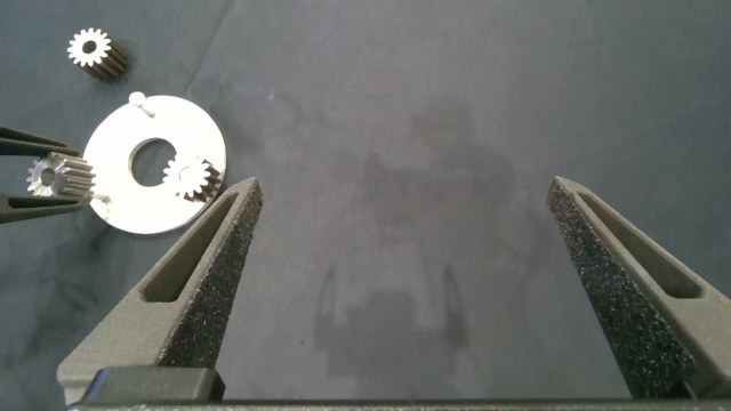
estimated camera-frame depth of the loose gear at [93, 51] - 37 centimetres
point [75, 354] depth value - 7 centimetres
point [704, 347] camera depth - 7 centimetres
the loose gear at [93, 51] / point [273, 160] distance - 21 centimetres
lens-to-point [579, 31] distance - 38 centimetres
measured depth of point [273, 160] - 36 centimetres
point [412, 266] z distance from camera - 33 centimetres
